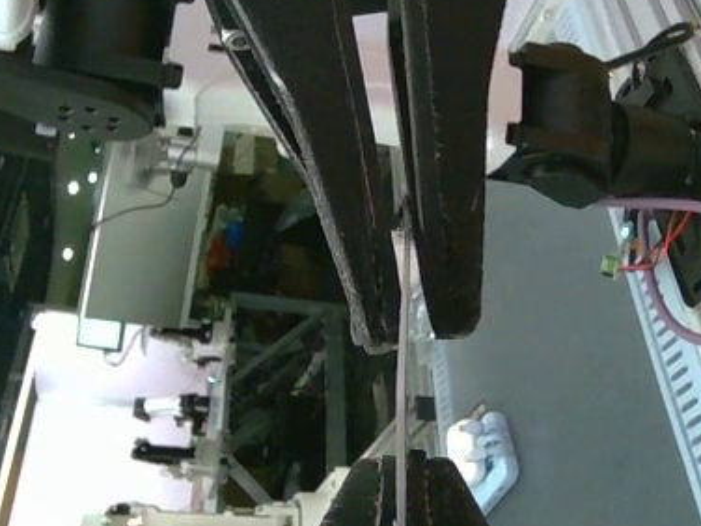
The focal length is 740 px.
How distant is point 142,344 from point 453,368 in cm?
282.6

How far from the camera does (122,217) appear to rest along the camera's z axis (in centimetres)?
93.0

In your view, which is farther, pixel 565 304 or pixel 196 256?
pixel 196 256

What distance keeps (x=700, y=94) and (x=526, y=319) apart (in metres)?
0.278

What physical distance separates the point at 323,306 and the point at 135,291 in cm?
279.7

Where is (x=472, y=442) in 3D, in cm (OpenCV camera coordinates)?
(11.4, 16.6, 68.0)

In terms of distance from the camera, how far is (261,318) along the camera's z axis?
12.598 ft

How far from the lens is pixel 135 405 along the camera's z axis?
3383 millimetres

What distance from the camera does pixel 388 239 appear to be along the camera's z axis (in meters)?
0.099

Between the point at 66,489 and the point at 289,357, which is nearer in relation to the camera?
the point at 66,489

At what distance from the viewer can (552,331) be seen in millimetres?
635

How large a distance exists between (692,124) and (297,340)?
132.35 inches

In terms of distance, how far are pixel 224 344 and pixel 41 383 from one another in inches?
31.95

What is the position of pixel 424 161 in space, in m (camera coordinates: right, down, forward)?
(0.010, -0.013, 0.096)

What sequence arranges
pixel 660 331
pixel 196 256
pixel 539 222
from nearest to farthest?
pixel 660 331, pixel 539 222, pixel 196 256

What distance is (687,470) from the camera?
1.471ft

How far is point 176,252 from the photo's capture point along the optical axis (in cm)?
99.9

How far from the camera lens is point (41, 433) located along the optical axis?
10.850 feet

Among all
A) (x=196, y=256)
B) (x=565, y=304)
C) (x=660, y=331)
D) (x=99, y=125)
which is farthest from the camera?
(x=196, y=256)

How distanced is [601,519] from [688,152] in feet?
0.894

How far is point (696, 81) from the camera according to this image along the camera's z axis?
1.565 ft

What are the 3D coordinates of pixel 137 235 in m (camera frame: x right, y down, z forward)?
(-0.270, -0.035, 0.950)

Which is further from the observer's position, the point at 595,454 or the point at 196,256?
the point at 196,256
